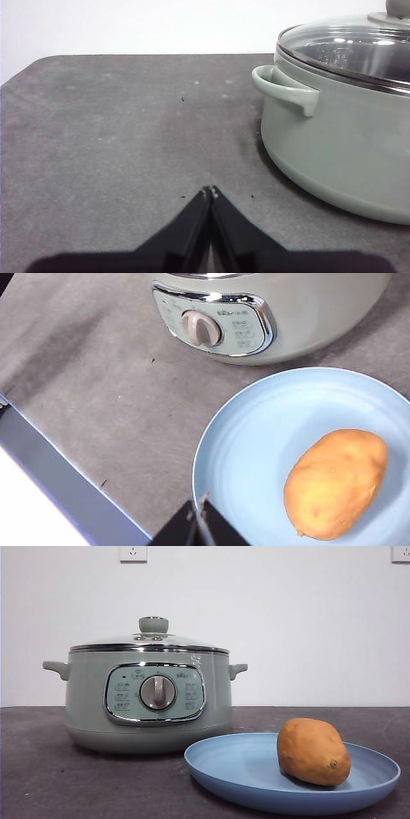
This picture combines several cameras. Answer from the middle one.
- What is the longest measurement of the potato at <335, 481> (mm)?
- ~93 mm.
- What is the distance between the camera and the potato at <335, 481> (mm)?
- ~278 mm.
